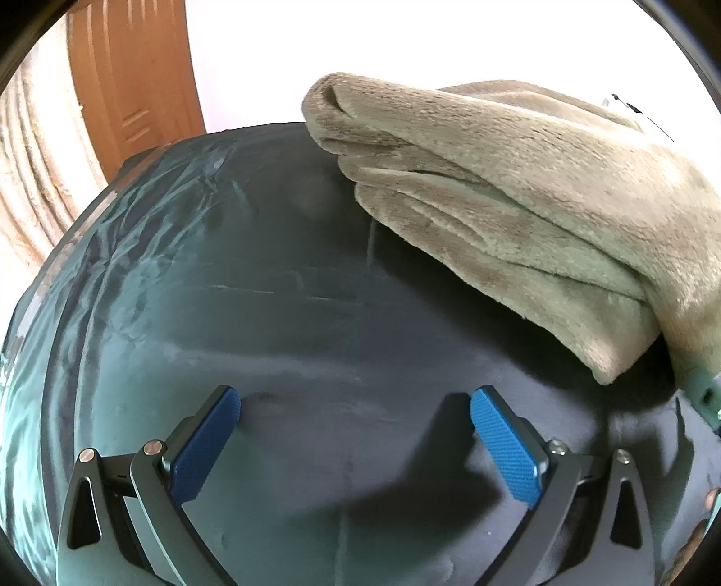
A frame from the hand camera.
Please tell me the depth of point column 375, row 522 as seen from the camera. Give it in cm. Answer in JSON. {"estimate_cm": 8.5}
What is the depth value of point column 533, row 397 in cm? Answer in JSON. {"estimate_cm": 11.3}
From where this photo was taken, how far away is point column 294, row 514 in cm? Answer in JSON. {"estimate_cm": 8.7}
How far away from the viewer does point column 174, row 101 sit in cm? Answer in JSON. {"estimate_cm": 96.7}
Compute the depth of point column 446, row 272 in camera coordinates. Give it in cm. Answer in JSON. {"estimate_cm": 16.1}
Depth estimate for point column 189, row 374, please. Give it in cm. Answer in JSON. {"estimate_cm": 12.1}
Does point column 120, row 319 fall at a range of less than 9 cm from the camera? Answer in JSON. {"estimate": false}
